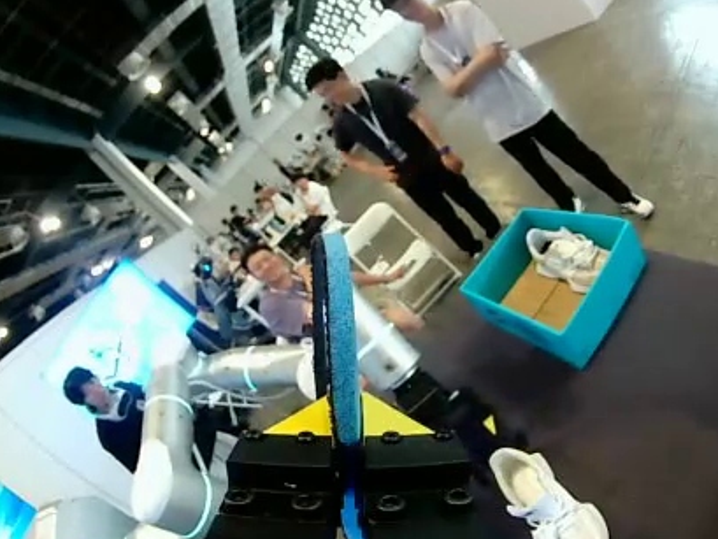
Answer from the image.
Measure how far the surface at 618,134 and the surface at 272,176 are from each other.
about 18.5 ft
Please determine how far apart the surface at 107,497 and the surface at 397,269 are.
about 10.2 ft
What's the range from the camera to the surface at 272,176?
about 21.2 ft
From the camera, how far is the surface at 618,134?
about 7.0 ft
The surface at 397,269 and the surface at 351,123: which of them is farther from the lens?
the surface at 397,269
